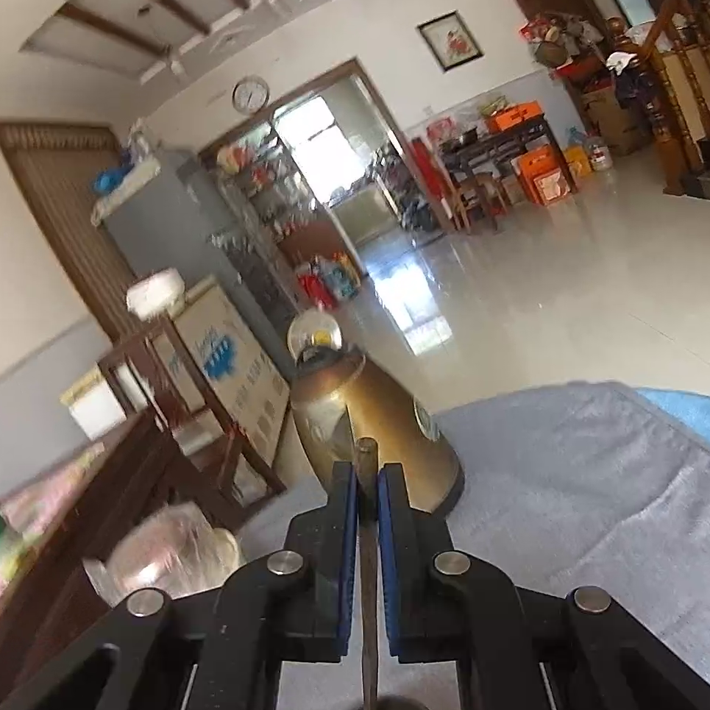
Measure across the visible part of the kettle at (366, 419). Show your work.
True size ≈ 13.0 cm
Edges: (314, 472), (401, 385)
Size in the image = √((401 − 314)² + (472 − 385)²) = 123 px
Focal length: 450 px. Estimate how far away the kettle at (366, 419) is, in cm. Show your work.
Distance = focal length × true size / size in the image = 450 × 13.0 / 123 = 47.6 cm
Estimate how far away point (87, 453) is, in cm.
78.1
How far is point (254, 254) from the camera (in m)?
3.199
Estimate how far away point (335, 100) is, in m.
3.964
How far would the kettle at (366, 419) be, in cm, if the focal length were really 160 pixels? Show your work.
Distance = focal length × true size / size in the image = 160 × 13.0 / 123 = 16.9 cm
